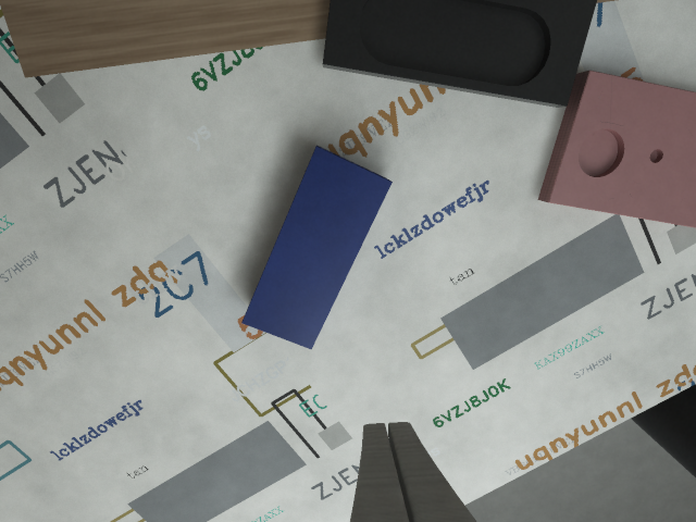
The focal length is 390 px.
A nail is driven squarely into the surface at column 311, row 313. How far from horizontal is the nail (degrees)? 90 degrees.
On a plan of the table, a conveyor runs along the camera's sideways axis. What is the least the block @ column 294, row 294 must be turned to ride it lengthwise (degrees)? 65 degrees.
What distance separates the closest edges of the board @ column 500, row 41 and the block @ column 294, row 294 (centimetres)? 4.9 centimetres.
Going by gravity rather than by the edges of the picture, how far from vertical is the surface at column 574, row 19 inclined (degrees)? 90 degrees.
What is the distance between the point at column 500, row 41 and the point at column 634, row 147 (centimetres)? 11.6 centimetres.
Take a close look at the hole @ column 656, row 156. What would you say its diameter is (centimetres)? 0.9 centimetres.
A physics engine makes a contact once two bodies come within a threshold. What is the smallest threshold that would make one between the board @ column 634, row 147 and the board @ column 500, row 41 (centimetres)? 0.6 centimetres.
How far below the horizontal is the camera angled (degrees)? 73 degrees.
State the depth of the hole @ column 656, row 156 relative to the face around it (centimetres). 0.5 centimetres.
